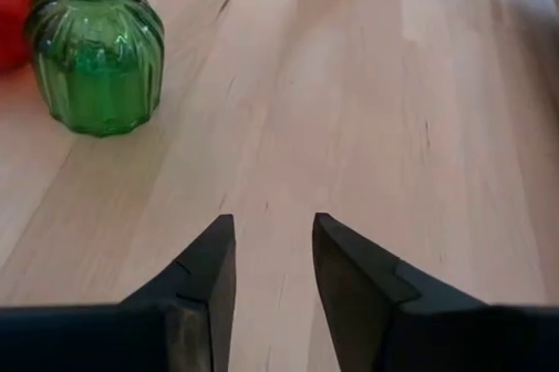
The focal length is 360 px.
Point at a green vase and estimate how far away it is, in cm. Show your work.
Pixel: (93, 23)
Edges: (31, 54), (163, 54)
Size in pixels = 163 − 31 = 132 px
Physical size ≈ 5.8 cm
Depth = focal length × physical size ÷ size in pixels = 360 × 5.8 ÷ 132 = 15.8 cm
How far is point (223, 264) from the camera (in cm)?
7.4
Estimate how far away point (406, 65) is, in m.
0.281
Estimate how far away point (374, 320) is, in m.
0.067
